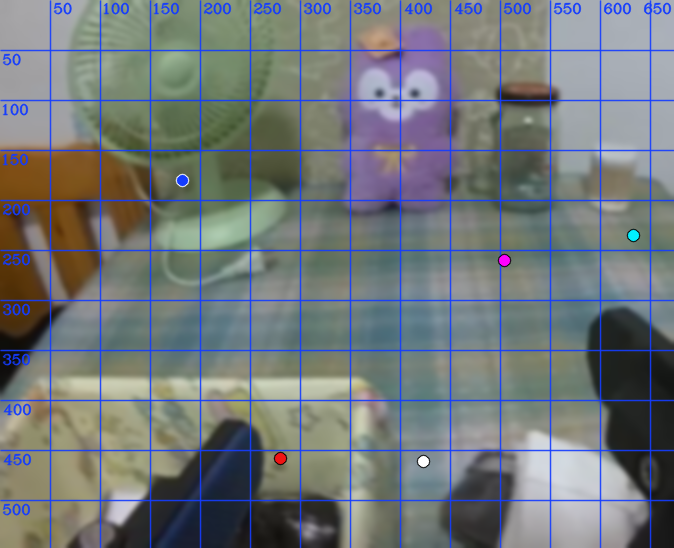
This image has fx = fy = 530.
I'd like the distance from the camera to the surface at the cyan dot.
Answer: ~50.5 cm
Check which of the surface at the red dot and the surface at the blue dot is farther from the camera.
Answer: The surface at the blue dot
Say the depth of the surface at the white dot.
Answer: ~30.7 cm
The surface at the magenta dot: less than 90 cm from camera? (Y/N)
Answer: Y
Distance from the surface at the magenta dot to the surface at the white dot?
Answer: ~25.2 cm
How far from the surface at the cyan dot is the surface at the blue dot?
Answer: ~59.6 cm
